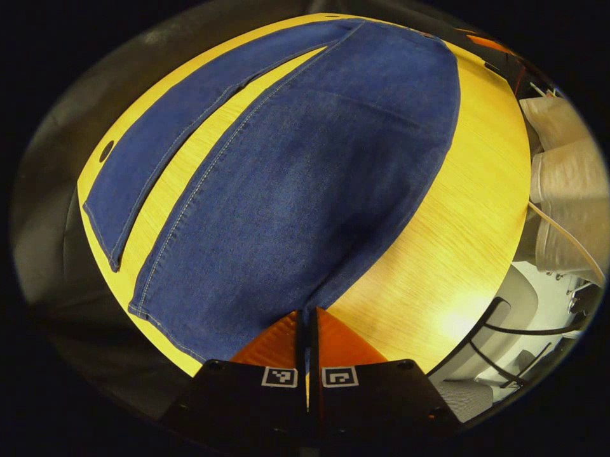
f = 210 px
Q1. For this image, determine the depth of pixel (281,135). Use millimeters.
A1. Approximately 151 millimeters

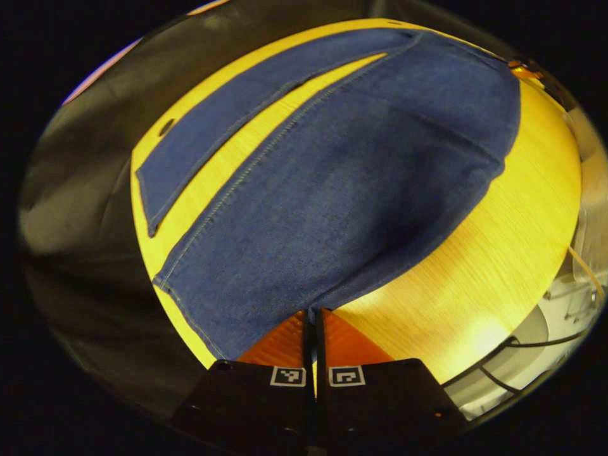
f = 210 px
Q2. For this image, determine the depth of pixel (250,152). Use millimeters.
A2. Approximately 190 millimeters

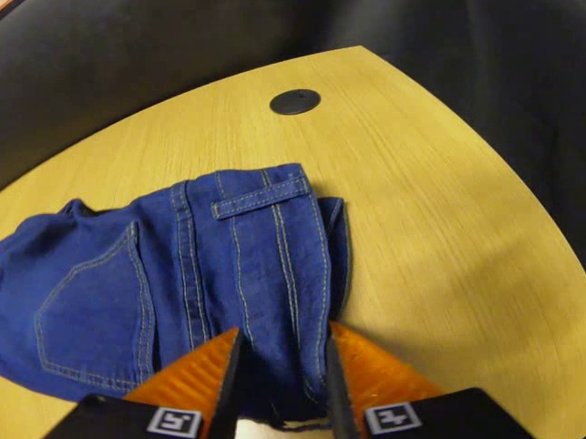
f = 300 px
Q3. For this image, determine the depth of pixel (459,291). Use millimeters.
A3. Approximately 136 millimeters

